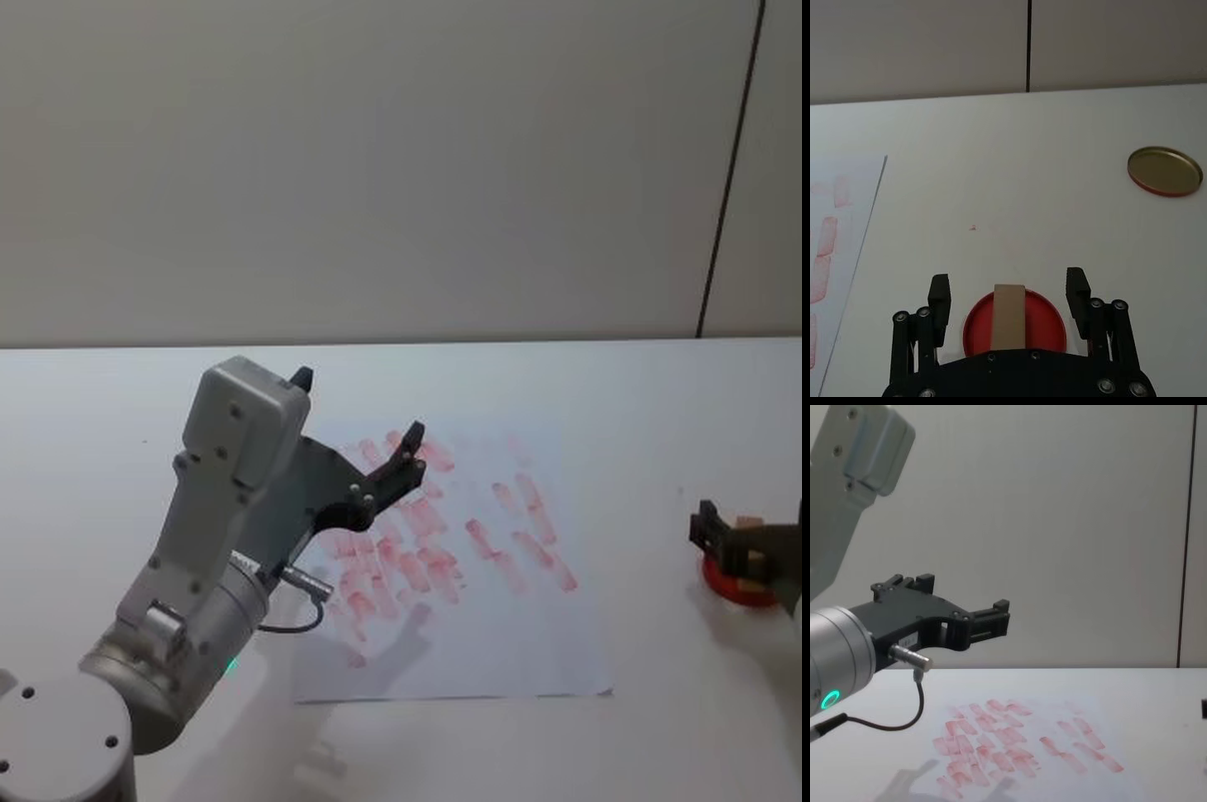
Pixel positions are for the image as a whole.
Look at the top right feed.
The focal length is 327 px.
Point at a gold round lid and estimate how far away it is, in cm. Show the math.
Pixel: (1165, 171)
Edges: (1128, 162), (1202, 181)
Apparent size = √((1202 − 1128)² + (181 − 162)²) = 76 px
Physical size ≈ 6.7 cm
Depth = focal length × physical size ÷ apparent size = 327 × 6.7 ÷ 76 = 28.8 cm
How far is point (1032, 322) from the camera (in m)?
0.217
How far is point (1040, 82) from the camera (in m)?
0.390
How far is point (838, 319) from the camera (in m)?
0.227
